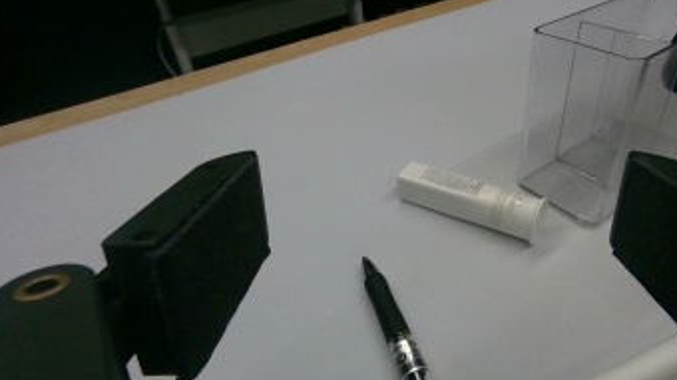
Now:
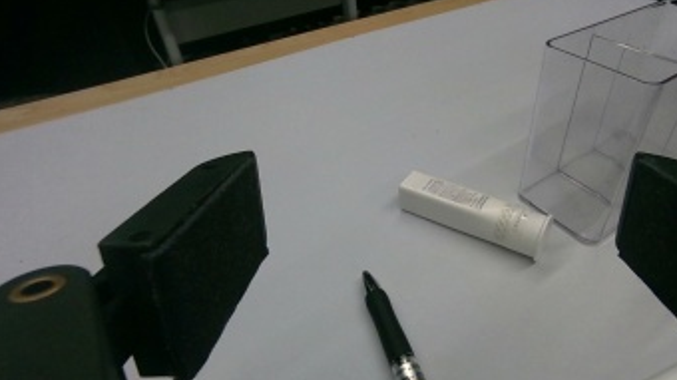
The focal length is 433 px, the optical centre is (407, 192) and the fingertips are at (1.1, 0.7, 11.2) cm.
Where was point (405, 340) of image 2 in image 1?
[403, 320]
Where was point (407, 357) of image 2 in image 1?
[403, 334]
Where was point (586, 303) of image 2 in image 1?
[582, 283]
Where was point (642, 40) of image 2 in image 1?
[632, 25]
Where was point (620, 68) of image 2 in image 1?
[612, 50]
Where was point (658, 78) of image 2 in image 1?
[644, 54]
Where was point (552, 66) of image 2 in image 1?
[542, 51]
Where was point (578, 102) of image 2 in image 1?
[572, 87]
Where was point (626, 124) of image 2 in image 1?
[616, 103]
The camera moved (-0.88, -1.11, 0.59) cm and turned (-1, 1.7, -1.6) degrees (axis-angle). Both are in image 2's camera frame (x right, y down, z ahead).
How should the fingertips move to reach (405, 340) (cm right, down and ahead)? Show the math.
Match in image 1: (403, 320)
Lens distortion: small
With the camera's turn undone = (403, 320) rotated by (1, -1.7, 1.6) degrees = (387, 312)
Parallax in y = 312 - 340 = -28 px
Pixels from centre = 312 - 192 = 120 px
Depth = (focal length * move down - pixels from centre * move ahead) / parallax = (433 * (-1.11) - 120 * 0.59) / (-28) = (-480.63 - 70.8) / (-28) = -551.43 / (-28) = 19.7 cm
Right of the camera = (x - centre x) * depth / focal length = (405 - 407) * 19.7 / 433 = -0.1 cm
Down from the camera = (y - centre y) * depth / focal length = (340 - 192) * 19.7 / 433 = 6.7 cm
Offset = (right, down, depth) - fingertips = (-0.1, 6.7, 19.7) - (1.1, 0.7, 11.2) = (-1.2, 6.0, 8.5) cm
Between the fingers? no
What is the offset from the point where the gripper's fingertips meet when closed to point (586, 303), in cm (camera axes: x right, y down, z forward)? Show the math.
Match in image 1: (582, 283)
Lens distortion: small
With the camera's turn undone = (582, 283) rotated by (1, -1.7, 1.6) degrees = (564, 279)
Parallax in y = 279 - 303 = -24 px
Pixels from centre = 279 - 192 = 87 px
Depth = (focal length * move down - pixels from centre * move ahead) / parallax = (433 * (-1.11) - 87 * 0.59) / (-24) = (-480.63 - 51.33) / (-24) = -531.96 / (-24) = 22.2 cm
Right of the camera = (x - centre x) * depth / focal length = (586 - 407) * 22.2 / 433 = 9.2 cm
Down from the camera = (y - centre y) * depth / focal length = (303 - 192) * 22.2 / 433 = 5.7 cm
Offset = (right, down, depth) - fingertips = (9.2, 5.7, 22.2) - (1.1, 0.7, 11.2) = (8.1, 5.0, 11.0) cm
Between the fingers? no
